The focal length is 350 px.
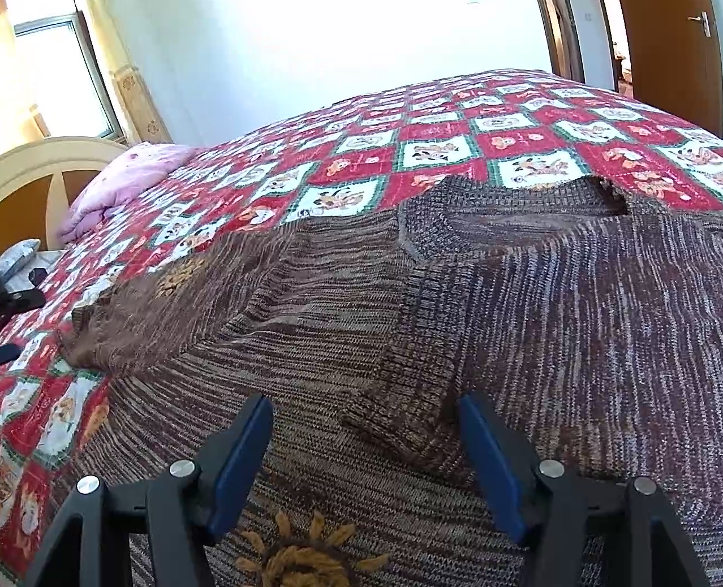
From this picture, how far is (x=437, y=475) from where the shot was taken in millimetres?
95

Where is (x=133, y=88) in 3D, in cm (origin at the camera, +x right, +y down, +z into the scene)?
(-129.6, -118.8, 141.2)

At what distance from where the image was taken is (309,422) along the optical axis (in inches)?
4.99

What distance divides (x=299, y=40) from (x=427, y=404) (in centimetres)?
230.6

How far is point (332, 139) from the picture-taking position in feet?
1.722

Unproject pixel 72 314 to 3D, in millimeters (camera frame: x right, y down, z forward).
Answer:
(-345, 21, 309)

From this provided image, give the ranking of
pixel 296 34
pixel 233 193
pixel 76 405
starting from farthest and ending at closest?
pixel 296 34 > pixel 233 193 > pixel 76 405

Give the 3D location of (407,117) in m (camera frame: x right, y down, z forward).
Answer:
(0.078, -0.303, 0.543)

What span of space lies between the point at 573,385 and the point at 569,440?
0.068 ft

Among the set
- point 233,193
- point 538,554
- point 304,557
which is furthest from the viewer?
point 233,193

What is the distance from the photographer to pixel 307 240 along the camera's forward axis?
9.63 inches

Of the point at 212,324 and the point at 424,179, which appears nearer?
the point at 212,324

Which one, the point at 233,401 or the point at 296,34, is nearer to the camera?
the point at 233,401

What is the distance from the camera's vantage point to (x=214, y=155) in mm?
1098

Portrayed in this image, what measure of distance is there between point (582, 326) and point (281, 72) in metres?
2.317

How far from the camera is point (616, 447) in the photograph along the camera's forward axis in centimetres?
7.7

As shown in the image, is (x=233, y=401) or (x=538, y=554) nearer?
(x=538, y=554)

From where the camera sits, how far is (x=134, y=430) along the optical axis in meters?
0.145

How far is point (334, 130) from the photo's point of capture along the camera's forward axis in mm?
629

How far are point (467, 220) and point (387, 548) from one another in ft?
0.596

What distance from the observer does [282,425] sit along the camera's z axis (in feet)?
0.421

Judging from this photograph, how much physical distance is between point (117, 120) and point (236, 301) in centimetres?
200.6

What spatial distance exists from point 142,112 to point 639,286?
2.208 meters
